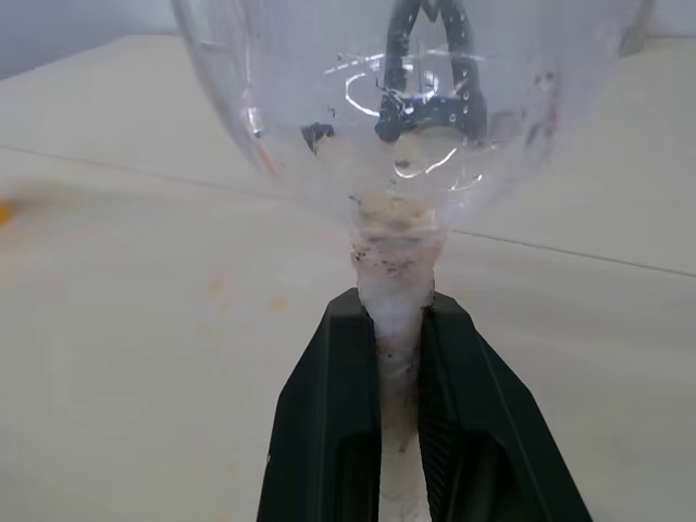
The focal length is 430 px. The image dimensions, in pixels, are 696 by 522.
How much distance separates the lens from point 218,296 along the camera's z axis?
19.9 centimetres

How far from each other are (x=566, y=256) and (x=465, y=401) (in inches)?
6.56

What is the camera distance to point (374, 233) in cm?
7.5

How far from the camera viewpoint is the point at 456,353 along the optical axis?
0.228 feet

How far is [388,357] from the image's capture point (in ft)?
0.25

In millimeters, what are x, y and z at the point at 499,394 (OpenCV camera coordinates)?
(24, 20, 64)

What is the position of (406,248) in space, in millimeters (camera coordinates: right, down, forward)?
(10, -2, 72)

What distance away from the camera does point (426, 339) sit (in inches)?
2.91

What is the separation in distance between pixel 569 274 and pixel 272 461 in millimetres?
178

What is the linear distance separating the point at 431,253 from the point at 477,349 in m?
0.02

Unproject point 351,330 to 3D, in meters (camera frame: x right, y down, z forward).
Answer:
(0.001, 0.012, 0.072)

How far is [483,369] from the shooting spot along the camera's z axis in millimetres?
67

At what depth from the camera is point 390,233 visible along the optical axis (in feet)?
0.26

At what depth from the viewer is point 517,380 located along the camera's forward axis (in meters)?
0.07

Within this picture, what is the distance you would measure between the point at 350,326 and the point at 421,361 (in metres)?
0.02

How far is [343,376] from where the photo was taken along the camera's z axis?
0.212 ft

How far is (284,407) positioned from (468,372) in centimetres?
2.9
